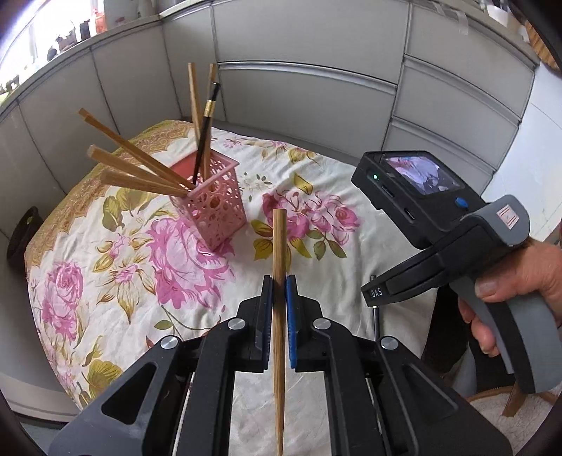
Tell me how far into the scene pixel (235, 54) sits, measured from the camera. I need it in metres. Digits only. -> 0.646
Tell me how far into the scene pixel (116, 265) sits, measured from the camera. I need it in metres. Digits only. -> 0.258
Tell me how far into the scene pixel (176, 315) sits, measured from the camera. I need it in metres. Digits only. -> 0.220
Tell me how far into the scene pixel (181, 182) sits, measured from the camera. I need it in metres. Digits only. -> 0.217
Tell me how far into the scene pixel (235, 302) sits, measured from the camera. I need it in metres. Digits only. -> 0.232
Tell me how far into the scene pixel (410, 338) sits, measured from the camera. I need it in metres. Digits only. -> 0.192
